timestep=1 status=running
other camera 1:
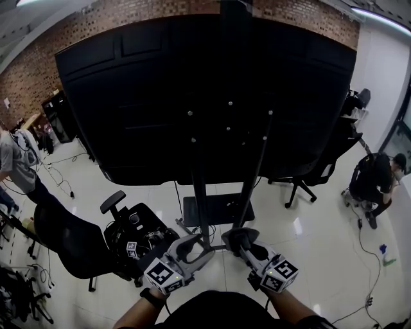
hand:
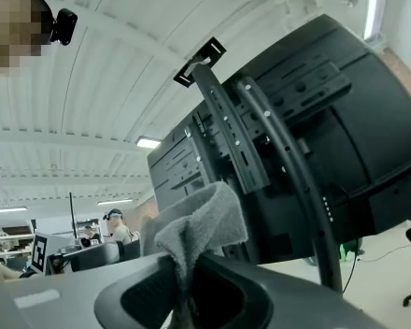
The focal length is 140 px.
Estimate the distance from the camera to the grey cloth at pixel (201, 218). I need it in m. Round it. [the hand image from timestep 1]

0.09

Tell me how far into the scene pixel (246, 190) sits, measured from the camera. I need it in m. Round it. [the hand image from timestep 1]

0.37

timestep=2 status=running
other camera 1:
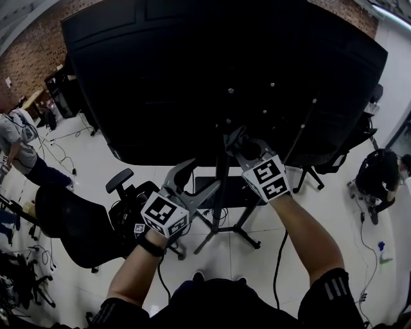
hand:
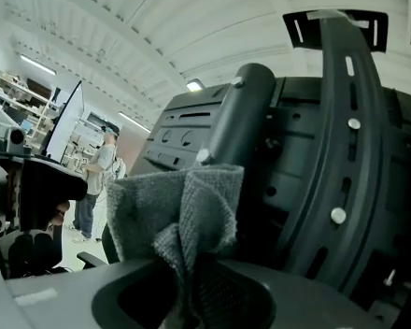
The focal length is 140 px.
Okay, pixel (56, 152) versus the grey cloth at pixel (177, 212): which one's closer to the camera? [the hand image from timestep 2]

grey cloth at pixel (177, 212)

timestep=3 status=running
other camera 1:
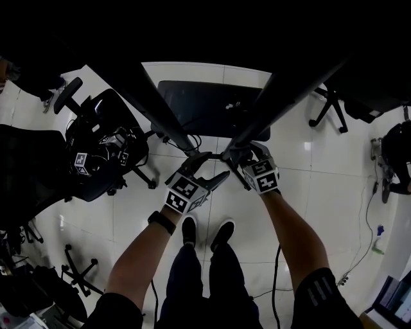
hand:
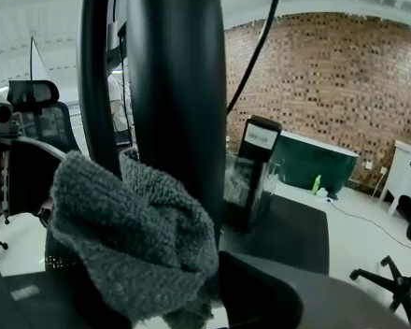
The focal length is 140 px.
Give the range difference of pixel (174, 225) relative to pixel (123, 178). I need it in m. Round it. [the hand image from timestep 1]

-3.42

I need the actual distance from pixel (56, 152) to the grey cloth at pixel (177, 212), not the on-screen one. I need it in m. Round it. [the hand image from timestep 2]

1.63

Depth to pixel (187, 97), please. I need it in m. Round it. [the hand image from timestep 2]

0.53

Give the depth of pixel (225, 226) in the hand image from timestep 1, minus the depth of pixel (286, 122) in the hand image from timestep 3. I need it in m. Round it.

-1.93

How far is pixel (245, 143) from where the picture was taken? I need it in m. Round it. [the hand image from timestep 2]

0.13

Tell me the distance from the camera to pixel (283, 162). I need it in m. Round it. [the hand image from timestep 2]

0.14

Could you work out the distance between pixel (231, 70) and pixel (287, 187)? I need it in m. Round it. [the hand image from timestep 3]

2.07

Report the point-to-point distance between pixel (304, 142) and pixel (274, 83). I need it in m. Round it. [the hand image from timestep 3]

1.13

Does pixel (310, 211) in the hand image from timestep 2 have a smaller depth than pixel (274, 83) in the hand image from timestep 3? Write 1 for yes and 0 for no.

1

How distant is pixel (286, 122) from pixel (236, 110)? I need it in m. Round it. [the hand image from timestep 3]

0.87

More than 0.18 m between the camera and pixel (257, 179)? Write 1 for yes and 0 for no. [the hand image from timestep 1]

1

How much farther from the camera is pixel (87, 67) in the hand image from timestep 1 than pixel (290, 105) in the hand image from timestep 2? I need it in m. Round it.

0.80

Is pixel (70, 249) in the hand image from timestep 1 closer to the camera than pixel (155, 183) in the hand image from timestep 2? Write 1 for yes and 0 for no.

0

